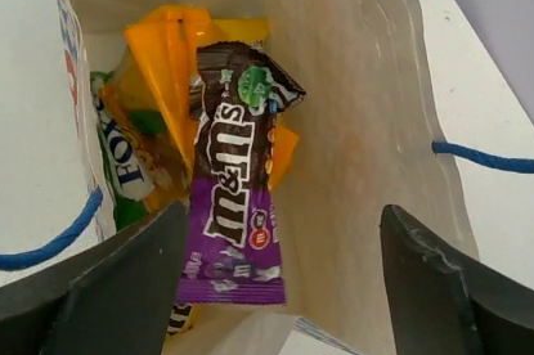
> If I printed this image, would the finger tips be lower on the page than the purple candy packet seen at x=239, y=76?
yes
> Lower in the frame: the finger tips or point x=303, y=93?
the finger tips
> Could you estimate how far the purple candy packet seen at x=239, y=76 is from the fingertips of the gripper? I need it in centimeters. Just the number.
13.9
